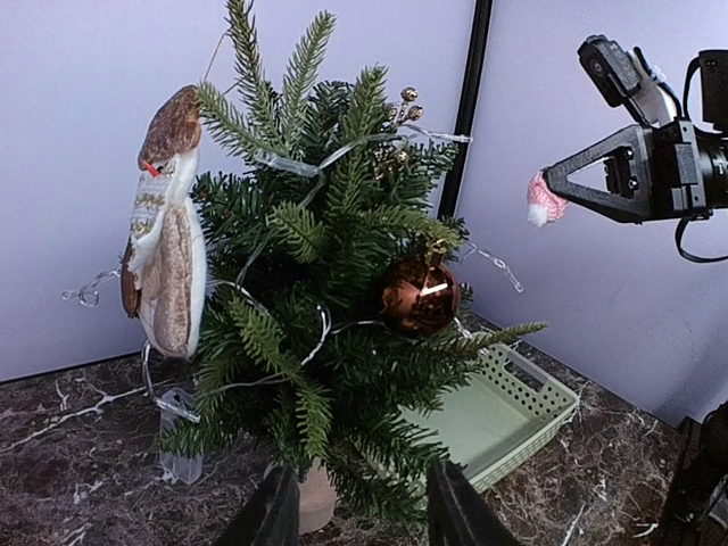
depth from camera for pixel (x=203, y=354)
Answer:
From where the picture was taken, pixel (x=203, y=354) is about 21.5 centimetres away.
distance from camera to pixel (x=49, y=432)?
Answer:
Measured from the camera, pixel (x=49, y=432) is 36.4 centimetres away.
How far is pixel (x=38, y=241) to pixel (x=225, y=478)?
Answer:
The 3D distance between pixel (x=38, y=241) and pixel (x=225, y=478) comes to 40.6 centimetres.
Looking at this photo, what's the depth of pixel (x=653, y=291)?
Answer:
Pixel (x=653, y=291) has a depth from the camera of 60.4 centimetres.
